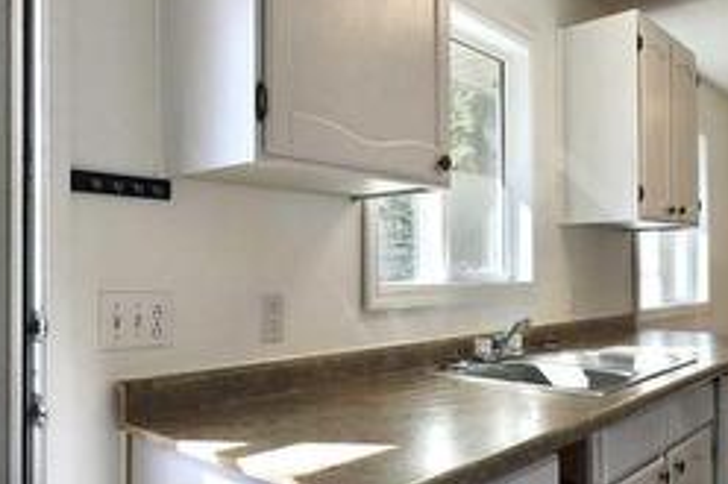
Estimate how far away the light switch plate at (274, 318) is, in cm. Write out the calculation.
Opposite edges: (274, 292), (273, 344)
True size ≈ 12.0 cm
Apparent size = √((274 - 273)² + (344 - 292)²) = 52 px
Focal length ≈ 680 px
Distance = focal length × true size / apparent size = 680 × 12.0 / 52 = 156.9 cm
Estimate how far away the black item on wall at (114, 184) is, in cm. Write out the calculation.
Opposite edges: (69, 180), (172, 190)
True size ≈ 19.7 cm
Apparent size = √((172 - 69)² + (190 - 180)²) = 103 px
Distance = focal length × true size / apparent size = 680 × 19.7 / 103 = 130.1 cm
